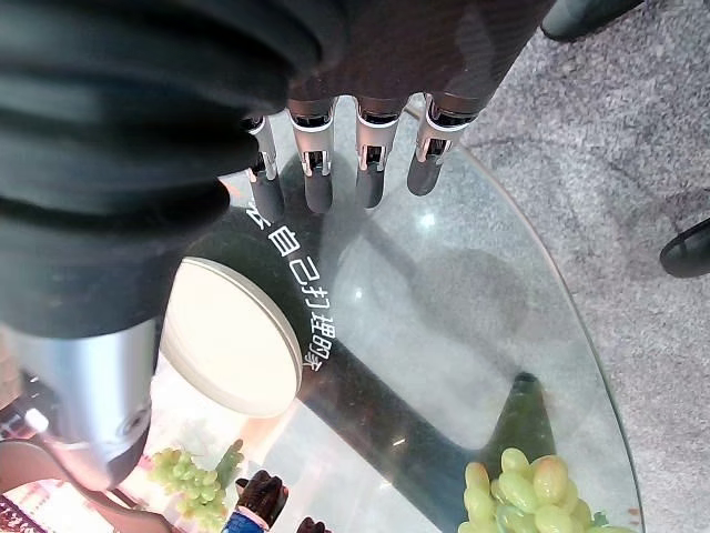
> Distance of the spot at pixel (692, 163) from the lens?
I'd estimate 46.2 cm.
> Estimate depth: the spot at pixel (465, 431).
The spot at pixel (465, 431) sits about 31.8 cm away.
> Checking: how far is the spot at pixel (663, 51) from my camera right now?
Its depth is about 42.2 cm.
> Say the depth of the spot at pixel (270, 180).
Maybe 14.1 cm.
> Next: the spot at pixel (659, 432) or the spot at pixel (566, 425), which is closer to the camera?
Closer: the spot at pixel (566, 425)
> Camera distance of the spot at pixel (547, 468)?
Looks like 24.7 cm.
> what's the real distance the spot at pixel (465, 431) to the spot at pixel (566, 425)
It's about 8.1 cm.
